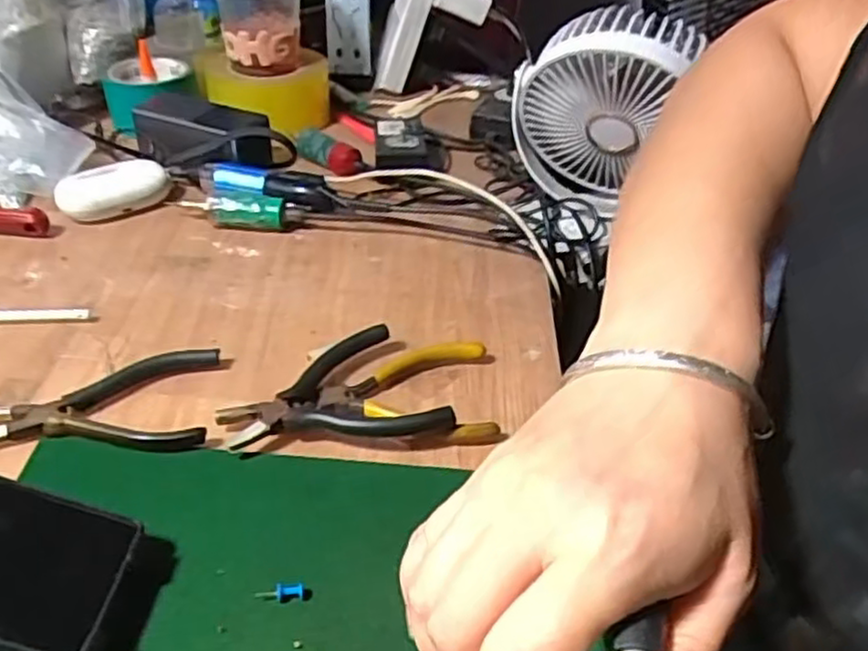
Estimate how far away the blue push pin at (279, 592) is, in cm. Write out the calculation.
Edge pixels: (256, 594), (308, 592)
Physical size ≈ 2.5 cm
Size in pixels = √((308 - 256)² + (594 - 592)²) = 52 px
Focal length ≈ 730 px
Depth = focal length · physical size / size in pixels = 730 · 2.5 / 52 = 35.1 cm
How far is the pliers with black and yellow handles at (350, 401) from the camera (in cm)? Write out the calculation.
Edge pixels: (216, 422), (451, 406)
Physical size ≈ 14.3 cm
Size in pixels = √((451 - 216)² + (422 - 406)²) = 236 px
Depth = focal length · physical size / size in pixels = 730 · 14.3 / 236 = 44.2 cm
